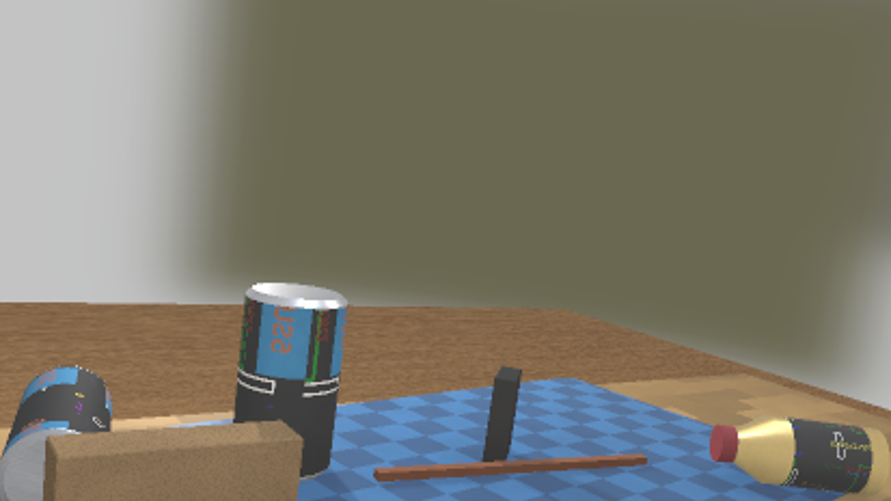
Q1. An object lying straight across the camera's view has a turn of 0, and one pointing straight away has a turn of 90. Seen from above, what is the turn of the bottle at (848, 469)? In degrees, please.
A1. 1°

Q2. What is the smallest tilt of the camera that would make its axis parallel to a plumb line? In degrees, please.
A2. 84°

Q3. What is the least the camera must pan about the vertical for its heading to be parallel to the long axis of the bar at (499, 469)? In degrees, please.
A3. 64°

